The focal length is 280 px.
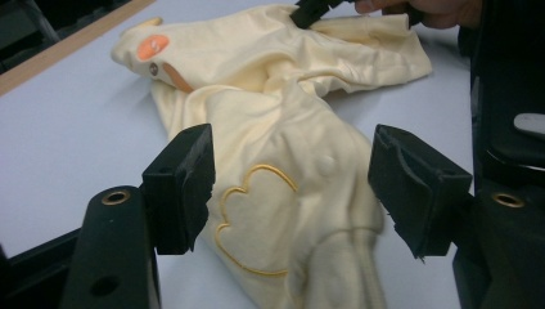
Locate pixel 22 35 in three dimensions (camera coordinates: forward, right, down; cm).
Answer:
(140.0, -126.2, -60.1)

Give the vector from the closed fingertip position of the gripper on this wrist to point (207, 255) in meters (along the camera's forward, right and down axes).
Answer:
(0.083, -0.049, 0.074)

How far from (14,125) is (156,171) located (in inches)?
13.12

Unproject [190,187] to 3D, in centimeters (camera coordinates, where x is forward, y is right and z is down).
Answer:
(8.1, -2.4, 0.9)

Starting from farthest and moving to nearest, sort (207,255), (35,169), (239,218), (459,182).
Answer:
(35,169), (207,255), (239,218), (459,182)

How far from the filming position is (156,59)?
0.258m

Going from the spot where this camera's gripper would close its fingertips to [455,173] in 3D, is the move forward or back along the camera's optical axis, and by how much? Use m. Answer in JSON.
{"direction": "back", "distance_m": 0.036}

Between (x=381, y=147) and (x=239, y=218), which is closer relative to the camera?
(x=381, y=147)

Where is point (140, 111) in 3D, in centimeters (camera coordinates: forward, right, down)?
(29.9, -14.2, -4.7)

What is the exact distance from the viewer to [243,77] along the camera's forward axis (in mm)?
257

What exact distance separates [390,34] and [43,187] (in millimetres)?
360

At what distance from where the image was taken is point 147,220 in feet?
0.221

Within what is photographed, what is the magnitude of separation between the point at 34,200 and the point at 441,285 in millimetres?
311

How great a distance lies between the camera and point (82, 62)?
1.232 feet

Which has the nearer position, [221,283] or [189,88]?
[221,283]

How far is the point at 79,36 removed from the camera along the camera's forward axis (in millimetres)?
469

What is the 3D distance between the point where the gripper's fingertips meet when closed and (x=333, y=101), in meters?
0.198

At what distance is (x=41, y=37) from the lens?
1.518 m

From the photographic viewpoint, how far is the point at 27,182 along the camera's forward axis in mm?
243

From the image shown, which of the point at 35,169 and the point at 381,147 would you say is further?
the point at 35,169

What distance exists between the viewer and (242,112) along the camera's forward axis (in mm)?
217

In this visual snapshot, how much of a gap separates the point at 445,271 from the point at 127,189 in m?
0.190

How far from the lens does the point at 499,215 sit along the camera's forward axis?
6.3cm

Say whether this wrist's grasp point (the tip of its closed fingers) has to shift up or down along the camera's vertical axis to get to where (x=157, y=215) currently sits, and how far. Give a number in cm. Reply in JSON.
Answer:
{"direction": "down", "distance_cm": 2.1}

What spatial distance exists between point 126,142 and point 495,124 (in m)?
0.758

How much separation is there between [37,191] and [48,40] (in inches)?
67.09

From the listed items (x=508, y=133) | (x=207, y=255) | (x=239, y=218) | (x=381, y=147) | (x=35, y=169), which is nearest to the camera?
(x=381, y=147)
